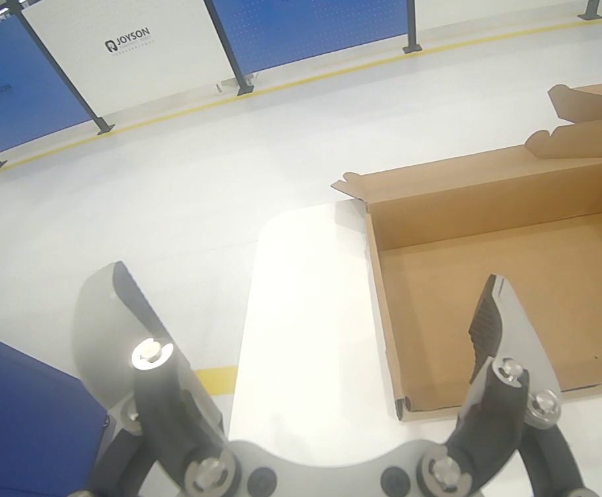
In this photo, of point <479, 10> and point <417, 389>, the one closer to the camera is point <417, 389>.
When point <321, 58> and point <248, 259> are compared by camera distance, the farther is point <321, 58>.
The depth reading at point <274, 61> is 287 centimetres.
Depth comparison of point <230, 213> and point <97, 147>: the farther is point <97, 147>.
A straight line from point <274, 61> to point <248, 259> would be 216 centimetres long.
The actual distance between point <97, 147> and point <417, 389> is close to 353 centimetres.
